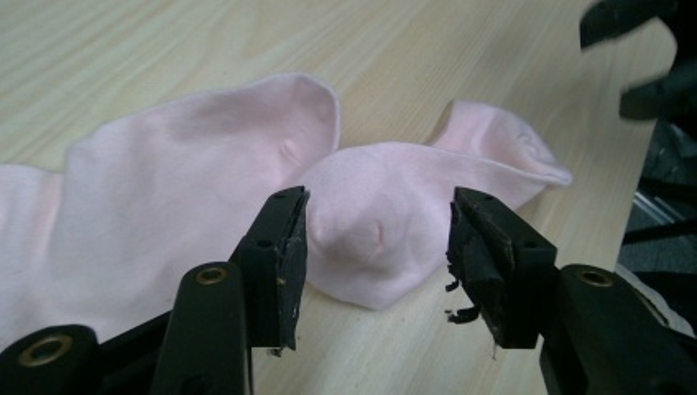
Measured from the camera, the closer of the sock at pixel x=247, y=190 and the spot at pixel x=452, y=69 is the sock at pixel x=247, y=190.
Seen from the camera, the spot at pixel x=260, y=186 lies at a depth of 17.0 centimeters.
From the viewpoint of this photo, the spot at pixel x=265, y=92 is 15.8 centimeters away.
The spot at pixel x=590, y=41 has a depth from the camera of 18.1 centimeters.
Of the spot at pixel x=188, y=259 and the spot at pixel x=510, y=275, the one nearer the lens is the spot at pixel x=510, y=275.
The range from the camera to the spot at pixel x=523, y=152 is 19.7 centimeters.
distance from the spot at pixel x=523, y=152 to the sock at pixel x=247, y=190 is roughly 14.9 centimeters
